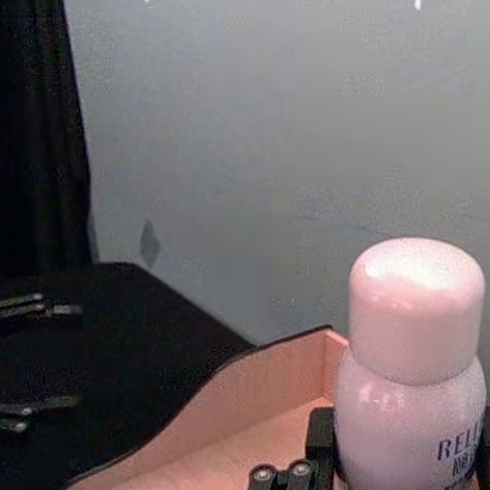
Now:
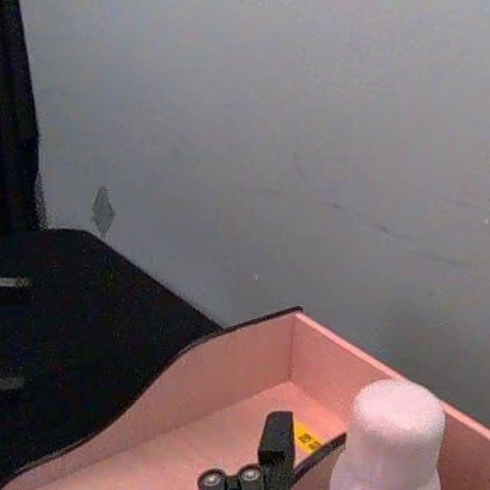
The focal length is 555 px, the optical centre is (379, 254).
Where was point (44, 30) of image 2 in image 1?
[93, 78]
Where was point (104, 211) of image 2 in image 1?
[151, 244]
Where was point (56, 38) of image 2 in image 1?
[104, 85]
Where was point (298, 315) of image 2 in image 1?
[328, 332]
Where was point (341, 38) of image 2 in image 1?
[362, 69]
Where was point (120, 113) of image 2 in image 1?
[162, 150]
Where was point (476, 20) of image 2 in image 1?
[486, 44]
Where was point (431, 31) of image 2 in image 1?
[445, 57]
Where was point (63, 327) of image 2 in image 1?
[114, 353]
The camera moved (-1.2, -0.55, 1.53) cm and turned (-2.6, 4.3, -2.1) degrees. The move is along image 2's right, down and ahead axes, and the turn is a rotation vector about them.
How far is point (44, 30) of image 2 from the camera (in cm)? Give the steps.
Same point in image 1: (93, 78)
Lens distortion: small
Without the rotation = (93, 78) rotated by (2.6, -4.3, 2.1) degrees = (40, 30)
Disparity in x = 40 - 44 = -4 px, too small to triangulate
Depth ≈ 76.1 cm
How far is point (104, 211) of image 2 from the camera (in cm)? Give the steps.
Same point in image 1: (151, 244)
Lens distortion: small
Without the rotation = (151, 244) rotated by (2.6, -4.3, 2.1) degrees = (101, 209)
Disparity in x = 101 - 104 = -3 px, too small to triangulate
Depth ≈ 75.7 cm
